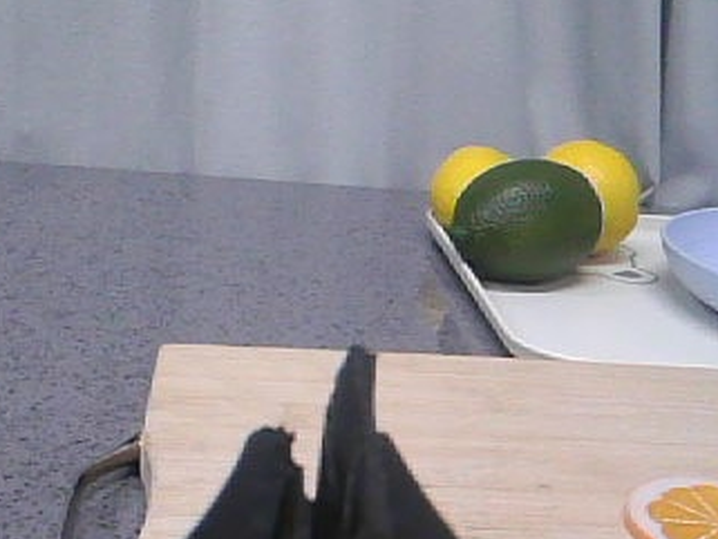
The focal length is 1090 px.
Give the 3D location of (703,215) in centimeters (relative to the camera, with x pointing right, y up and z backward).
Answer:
(20.0, 3.1, -64.3)

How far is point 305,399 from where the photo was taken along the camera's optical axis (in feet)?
1.250

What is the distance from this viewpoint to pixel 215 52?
74.6 centimetres

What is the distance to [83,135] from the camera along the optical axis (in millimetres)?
752

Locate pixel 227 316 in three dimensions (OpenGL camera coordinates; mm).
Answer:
(-61, -22, -502)

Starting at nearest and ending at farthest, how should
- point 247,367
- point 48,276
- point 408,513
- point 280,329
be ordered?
point 408,513
point 247,367
point 280,329
point 48,276

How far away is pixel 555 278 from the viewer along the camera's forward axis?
0.584 m

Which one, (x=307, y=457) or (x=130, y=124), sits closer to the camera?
(x=307, y=457)

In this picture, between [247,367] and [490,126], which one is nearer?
[247,367]

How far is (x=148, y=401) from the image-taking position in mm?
369

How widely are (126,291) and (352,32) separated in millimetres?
307

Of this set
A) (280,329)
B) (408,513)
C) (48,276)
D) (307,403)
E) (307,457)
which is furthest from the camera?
(48,276)

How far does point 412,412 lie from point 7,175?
0.438 metres

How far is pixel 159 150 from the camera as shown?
2.504ft

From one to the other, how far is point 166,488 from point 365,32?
50.0cm

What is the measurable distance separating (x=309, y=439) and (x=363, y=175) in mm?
456

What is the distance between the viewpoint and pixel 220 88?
0.755 metres

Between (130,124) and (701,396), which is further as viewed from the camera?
(130,124)

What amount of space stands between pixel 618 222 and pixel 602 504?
12.50 inches

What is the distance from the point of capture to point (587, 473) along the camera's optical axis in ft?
1.144

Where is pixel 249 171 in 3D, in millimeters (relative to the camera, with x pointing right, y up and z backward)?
(-78, 70, -776)

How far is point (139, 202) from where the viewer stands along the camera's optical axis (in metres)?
0.688

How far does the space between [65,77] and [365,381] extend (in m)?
0.658
